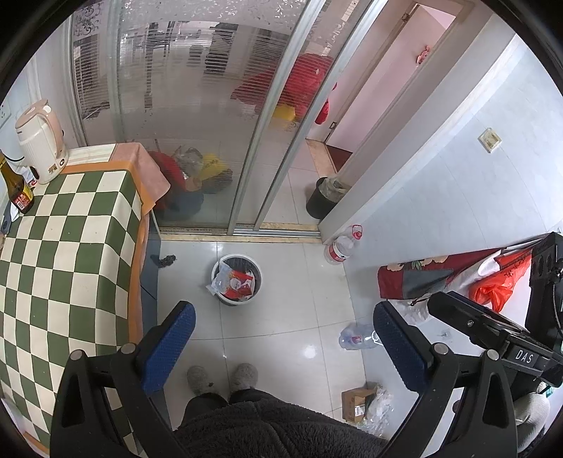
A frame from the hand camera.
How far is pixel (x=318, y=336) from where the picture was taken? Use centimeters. The depth is 126.6 centimeters.
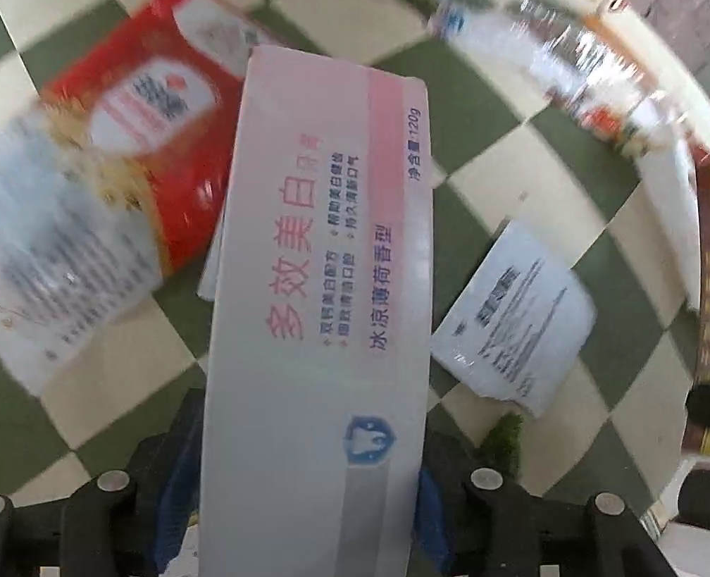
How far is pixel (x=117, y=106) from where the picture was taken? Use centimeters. The depth is 20.0 centimeters.
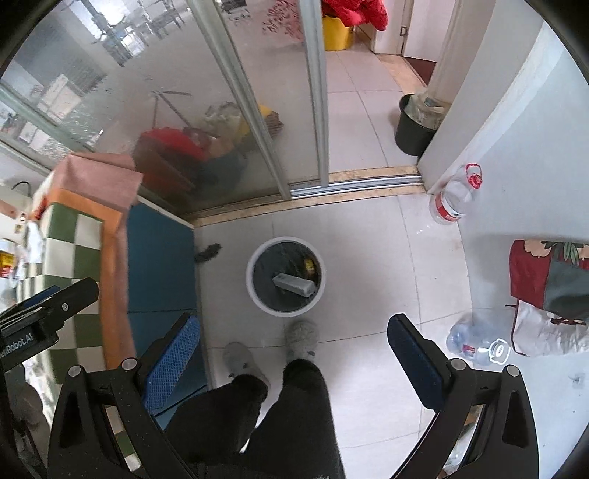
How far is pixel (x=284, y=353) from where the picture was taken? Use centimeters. The depth is 90.9 centimeters.
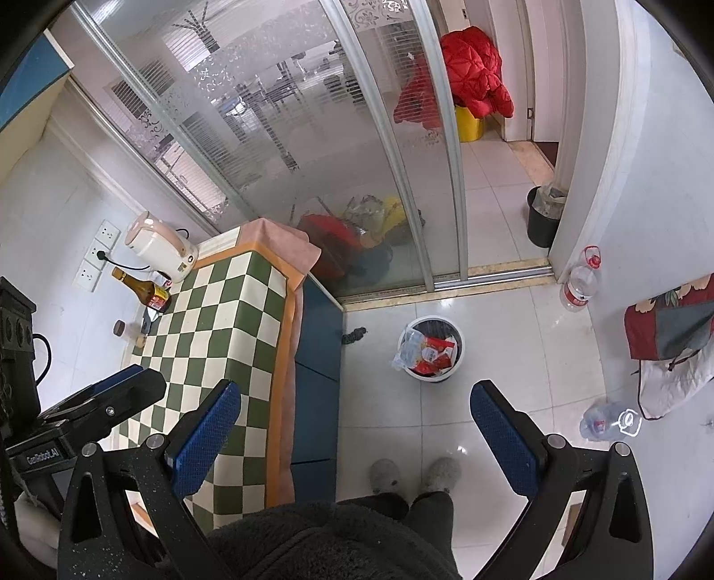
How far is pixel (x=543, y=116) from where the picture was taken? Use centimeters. The depth is 132.7 centimeters.
